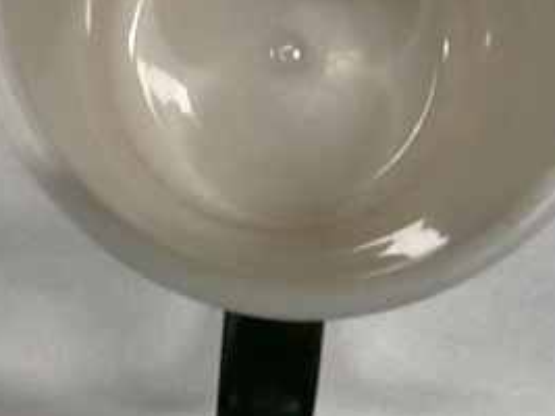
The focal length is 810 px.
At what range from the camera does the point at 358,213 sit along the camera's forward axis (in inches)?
7.55

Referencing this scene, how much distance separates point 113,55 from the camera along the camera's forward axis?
19.0 cm

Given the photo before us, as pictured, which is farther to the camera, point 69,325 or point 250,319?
point 69,325

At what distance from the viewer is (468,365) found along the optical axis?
7.64 inches

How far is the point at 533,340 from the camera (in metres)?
0.195

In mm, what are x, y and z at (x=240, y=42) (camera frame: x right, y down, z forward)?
(-9, -39, 191)

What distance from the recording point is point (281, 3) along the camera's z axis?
0.628 ft

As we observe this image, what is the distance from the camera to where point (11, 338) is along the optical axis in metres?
0.189

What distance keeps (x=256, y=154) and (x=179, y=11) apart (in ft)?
0.126

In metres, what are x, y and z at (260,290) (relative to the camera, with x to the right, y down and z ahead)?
(-0.003, 0.015, 0.148)

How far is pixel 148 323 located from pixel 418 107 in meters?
0.082

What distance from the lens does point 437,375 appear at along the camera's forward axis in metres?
0.194

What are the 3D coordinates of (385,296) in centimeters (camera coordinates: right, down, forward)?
(2.5, 2.0, 18.6)

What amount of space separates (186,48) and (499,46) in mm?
73

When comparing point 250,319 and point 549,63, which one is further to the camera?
point 549,63

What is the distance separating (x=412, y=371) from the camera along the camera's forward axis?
0.194 meters

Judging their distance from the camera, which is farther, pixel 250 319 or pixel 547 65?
pixel 547 65

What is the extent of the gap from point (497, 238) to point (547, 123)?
0.093 ft

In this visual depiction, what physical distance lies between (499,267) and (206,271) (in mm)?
73

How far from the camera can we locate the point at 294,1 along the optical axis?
0.628 feet
